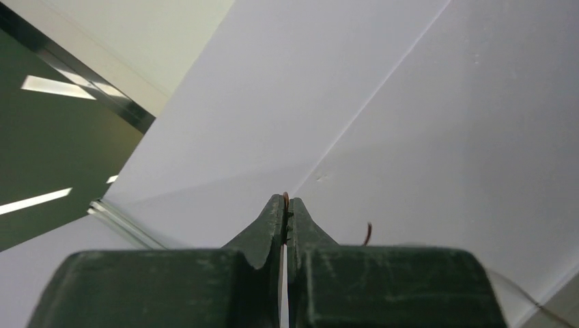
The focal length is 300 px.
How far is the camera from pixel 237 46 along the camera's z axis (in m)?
0.62

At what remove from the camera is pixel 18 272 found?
2.134 feet

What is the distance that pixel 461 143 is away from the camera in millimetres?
630

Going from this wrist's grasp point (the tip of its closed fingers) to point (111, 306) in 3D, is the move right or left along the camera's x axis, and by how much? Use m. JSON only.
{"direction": "left", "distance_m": 0.016}

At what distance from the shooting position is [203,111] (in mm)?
648

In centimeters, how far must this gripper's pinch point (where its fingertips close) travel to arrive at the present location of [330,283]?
11.7

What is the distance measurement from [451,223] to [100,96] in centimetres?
86.3

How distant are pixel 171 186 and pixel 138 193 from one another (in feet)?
0.27

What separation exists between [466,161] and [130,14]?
801 mm

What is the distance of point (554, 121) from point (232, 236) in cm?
74.0

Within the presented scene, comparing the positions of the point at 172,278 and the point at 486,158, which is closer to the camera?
the point at 172,278

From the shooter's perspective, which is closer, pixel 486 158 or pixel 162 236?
pixel 486 158

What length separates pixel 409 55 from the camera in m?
0.61

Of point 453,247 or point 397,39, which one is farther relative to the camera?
point 453,247

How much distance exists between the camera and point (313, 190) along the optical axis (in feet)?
2.18

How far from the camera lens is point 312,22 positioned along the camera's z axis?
0.60 m

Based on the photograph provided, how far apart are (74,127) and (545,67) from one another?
3.457ft

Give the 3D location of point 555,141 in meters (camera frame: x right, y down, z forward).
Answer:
(0.562, -0.052, 0.616)

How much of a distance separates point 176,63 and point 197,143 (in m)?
0.18

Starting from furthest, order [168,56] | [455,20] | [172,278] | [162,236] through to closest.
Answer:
[162,236]
[168,56]
[455,20]
[172,278]

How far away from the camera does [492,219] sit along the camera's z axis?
64.9 cm

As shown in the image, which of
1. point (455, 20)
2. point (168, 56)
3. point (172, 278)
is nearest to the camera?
point (172, 278)

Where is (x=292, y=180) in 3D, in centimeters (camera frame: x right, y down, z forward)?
(0.7, 3.2, 66.4)

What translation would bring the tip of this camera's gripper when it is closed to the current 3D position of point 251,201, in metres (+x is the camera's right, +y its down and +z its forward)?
(-0.084, 0.065, 0.528)

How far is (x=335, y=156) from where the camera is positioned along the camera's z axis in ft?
2.13

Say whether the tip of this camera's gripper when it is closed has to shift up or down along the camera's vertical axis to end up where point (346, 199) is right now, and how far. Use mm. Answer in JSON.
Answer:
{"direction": "down", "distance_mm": 58}

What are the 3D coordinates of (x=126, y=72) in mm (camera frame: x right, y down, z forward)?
(-370, -212, 667)
